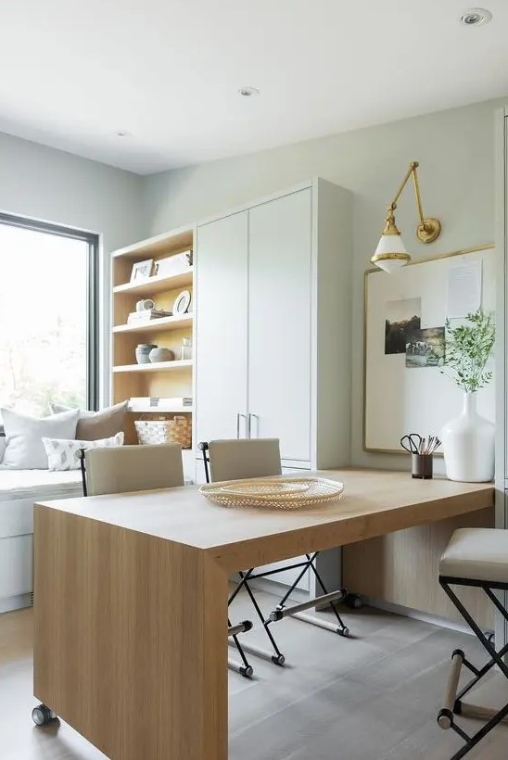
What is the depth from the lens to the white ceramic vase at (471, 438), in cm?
267.8
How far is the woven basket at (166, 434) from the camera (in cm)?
426.6
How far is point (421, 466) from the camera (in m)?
2.807
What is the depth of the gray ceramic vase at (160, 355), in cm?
448.8
